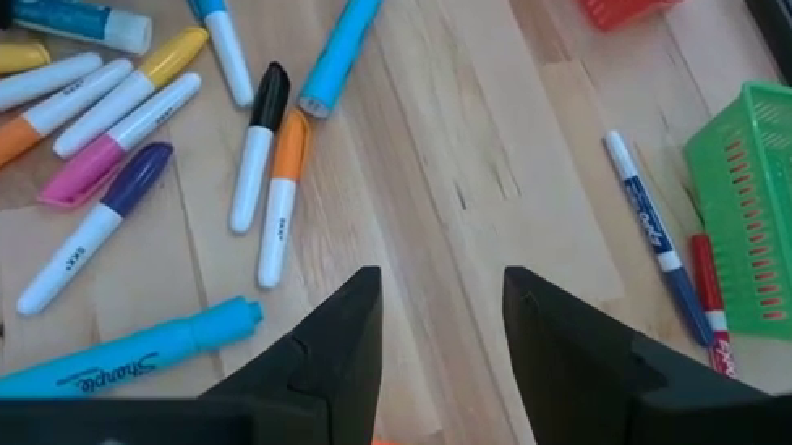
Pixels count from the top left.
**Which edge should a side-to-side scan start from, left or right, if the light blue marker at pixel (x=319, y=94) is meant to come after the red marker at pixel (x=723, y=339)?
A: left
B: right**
B

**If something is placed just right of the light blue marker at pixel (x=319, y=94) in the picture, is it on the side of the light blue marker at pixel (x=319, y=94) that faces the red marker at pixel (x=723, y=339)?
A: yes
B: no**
A

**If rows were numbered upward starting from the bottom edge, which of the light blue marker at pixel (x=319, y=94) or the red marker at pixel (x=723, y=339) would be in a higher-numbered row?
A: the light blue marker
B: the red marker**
A

